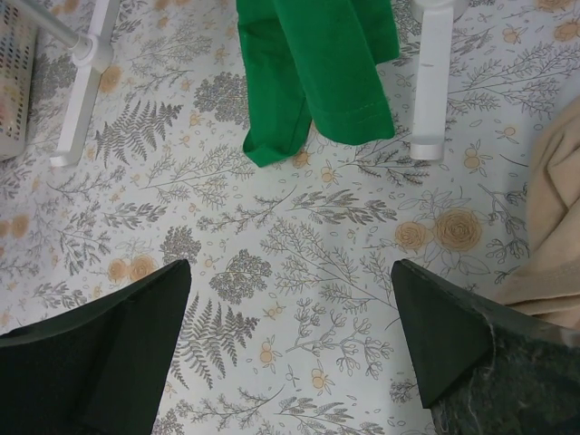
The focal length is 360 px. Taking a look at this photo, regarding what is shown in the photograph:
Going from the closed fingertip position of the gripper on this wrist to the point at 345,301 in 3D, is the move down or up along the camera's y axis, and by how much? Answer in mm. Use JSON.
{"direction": "down", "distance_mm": 58}

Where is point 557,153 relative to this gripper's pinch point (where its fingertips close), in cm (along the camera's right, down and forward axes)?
(14.4, -5.5, 4.0)

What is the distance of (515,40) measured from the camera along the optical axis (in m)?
0.34

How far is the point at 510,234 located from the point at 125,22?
0.62 m

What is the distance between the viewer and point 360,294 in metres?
0.34

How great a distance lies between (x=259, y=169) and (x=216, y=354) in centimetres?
20.9

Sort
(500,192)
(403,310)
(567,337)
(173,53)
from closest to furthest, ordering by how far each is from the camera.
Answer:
(567,337) → (403,310) → (500,192) → (173,53)

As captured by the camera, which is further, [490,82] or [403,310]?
[490,82]

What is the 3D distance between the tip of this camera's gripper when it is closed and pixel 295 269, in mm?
218

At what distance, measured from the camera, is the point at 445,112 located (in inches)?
12.84

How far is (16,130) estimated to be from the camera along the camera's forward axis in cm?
56.1

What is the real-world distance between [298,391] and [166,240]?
0.764 ft

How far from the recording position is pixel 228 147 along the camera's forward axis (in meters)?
0.43

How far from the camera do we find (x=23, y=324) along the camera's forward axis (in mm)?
491

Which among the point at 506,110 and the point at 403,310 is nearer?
the point at 403,310

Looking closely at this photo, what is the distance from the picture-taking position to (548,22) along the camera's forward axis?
330 mm

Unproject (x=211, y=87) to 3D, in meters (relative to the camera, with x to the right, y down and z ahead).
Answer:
(-0.107, -0.176, 0.462)

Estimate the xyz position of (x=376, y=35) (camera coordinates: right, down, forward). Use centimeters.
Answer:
(5.2, -11.6, 21.9)

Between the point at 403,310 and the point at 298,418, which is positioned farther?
the point at 298,418

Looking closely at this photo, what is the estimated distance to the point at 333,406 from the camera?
32.3 cm

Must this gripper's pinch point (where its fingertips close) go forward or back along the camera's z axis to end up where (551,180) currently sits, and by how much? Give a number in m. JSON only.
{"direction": "forward", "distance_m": 0.041}

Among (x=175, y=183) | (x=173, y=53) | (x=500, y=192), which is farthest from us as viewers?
(x=173, y=53)

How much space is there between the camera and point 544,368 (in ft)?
0.20

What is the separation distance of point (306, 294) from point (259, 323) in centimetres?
5.9

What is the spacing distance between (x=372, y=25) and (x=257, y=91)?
214 millimetres

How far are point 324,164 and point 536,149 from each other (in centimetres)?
20.4

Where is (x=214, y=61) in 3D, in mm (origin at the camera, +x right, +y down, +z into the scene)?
(-105, -214, 471)
